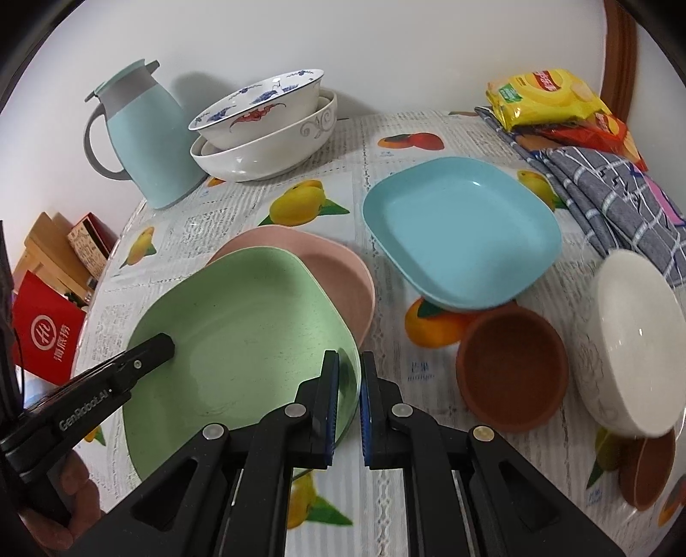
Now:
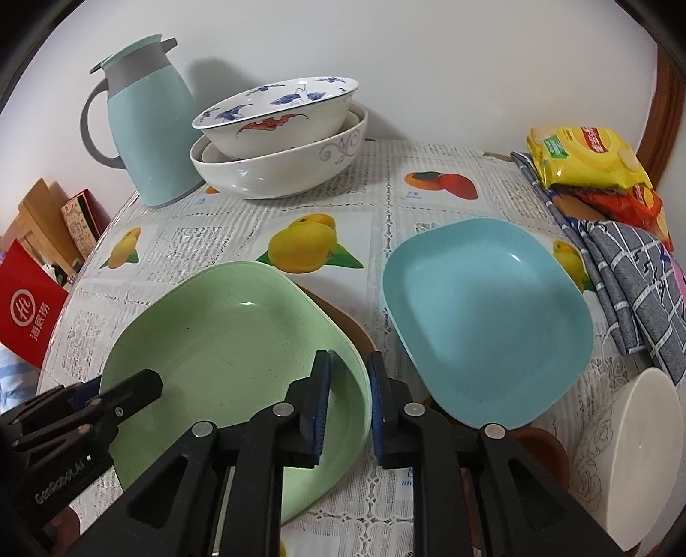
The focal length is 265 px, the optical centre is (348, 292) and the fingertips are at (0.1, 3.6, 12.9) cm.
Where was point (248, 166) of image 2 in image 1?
[242, 152]
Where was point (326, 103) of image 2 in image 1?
[299, 91]
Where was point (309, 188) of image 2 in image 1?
[297, 164]
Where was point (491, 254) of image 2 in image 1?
[456, 185]
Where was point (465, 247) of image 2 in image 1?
[433, 183]
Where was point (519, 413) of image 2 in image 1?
[499, 295]
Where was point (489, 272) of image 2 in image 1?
[458, 199]
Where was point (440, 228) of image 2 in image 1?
[407, 169]
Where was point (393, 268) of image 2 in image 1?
[372, 204]
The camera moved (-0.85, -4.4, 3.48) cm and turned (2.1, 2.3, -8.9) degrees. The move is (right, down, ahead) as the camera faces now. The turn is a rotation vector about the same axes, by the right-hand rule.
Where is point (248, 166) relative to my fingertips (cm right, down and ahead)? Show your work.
In image 1: (242, 152)
Lens distortion: too large to triangulate
Depth ≈ 18.3 cm
Right of the camera ≈ -8.0 cm
Down from the camera ≈ -10.1 cm
From the fingertips = (right, down, depth) − fingertips = (-8.0, -10.1, 18.3) − (0.1, 3.6, 12.9) = (-8.1, -13.7, 5.4) cm
Between the fingers? no
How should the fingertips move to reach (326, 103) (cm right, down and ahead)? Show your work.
In image 1: (299, 91)
Lens distortion: too large to triangulate
Depth ≈ 17.6 cm
Right of the camera ≈ -1.8 cm
Down from the camera ≈ -15.5 cm
From the fingertips = (right, down, depth) − fingertips = (-1.8, -15.5, 17.6) − (0.1, 3.6, 12.9) = (-1.9, -19.1, 4.7) cm
Between the fingers? no
